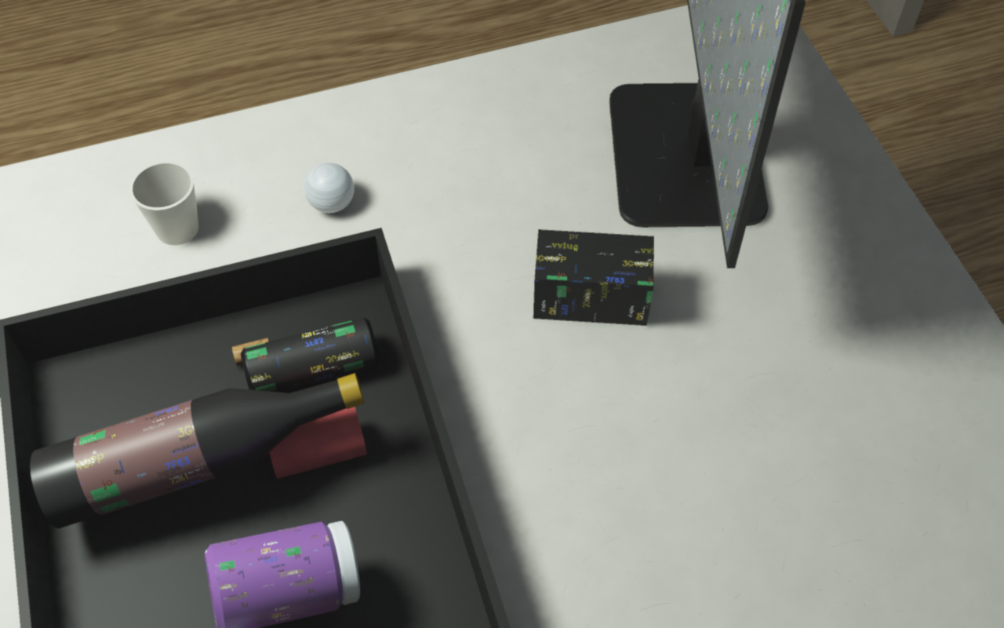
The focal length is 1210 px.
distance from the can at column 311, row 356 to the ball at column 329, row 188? 0.22m
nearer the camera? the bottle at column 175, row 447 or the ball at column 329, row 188 the bottle
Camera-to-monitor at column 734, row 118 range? 1.11m
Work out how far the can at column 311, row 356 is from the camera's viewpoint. 1.21m
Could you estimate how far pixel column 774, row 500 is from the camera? 1.18m
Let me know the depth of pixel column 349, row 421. 1.17m
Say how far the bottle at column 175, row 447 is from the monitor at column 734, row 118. 0.59m
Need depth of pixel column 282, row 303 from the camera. 1.31m
